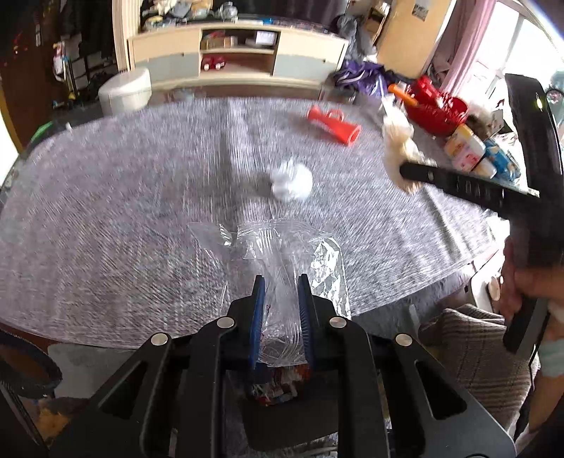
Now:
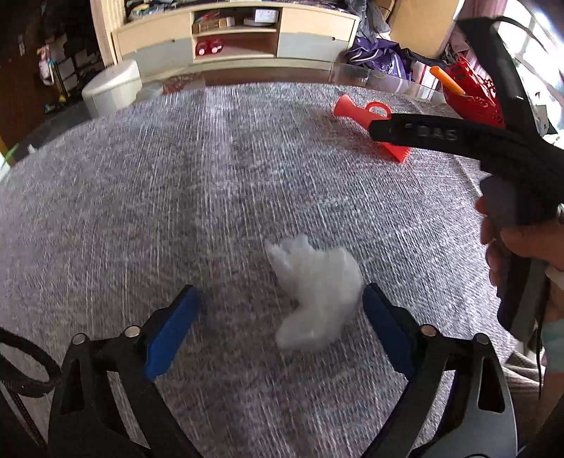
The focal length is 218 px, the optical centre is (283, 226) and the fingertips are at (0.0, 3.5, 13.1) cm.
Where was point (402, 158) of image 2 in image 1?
[349, 143]
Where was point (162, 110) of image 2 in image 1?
[200, 108]
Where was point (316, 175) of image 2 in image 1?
[294, 147]
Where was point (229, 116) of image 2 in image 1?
[245, 116]
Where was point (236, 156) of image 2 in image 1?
[250, 136]
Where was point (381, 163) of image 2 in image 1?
[334, 144]
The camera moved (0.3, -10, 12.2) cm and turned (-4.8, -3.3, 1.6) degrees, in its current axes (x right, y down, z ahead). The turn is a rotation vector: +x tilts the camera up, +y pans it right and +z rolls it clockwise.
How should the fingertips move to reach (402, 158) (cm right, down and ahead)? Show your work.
Same point in image 1: (349, 143)
Lens distortion: too large to triangulate
Depth ≈ 18.5 cm
Right of the camera ≈ 11.9 cm
Down from the camera ≈ -6.8 cm
Offset = (right, down, depth) − fingertips = (11.9, -6.8, 18.5) − (0.0, 3.5, 13.1) = (11.9, -10.3, 5.4) cm
Between the fingers? no
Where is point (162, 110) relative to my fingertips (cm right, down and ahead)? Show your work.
Same point in image 1: (200, 108)
Lens distortion: too large to triangulate
Depth ≈ 19.5 cm
Right of the camera ≈ -13.8 cm
Down from the camera ≈ -13.4 cm
Offset = (right, down, depth) − fingertips = (-13.8, -13.4, 19.5) − (0.0, 3.5, 13.1) = (-13.8, -16.9, 6.4) cm
Between the fingers? no
